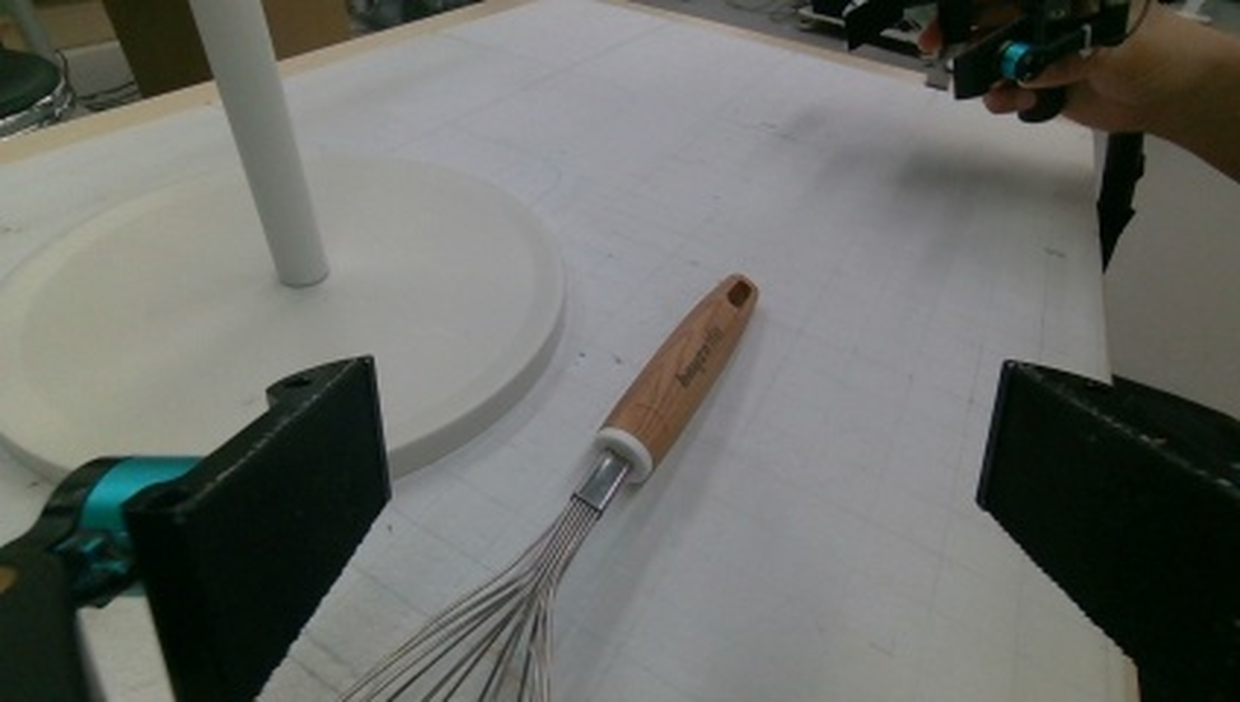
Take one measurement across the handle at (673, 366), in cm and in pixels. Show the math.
Real span: about 2.2 cm
Opposite edges: (655, 353), (706, 391)
Span in pixels = sqrt((706 - 655)^2 + (391 - 353)^2) = 64 px
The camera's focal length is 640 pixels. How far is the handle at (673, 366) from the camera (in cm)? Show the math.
Depth = focal length * real span / span in pixels = 640 * 2.2 / 64 = 22.0 cm
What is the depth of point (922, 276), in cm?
32.3
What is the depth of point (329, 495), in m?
0.08
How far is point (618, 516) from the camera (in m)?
0.20
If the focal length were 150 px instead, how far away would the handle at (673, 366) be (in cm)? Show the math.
Depth = focal length * real span / span in pixels = 150 * 2.2 / 64 = 5.2 cm
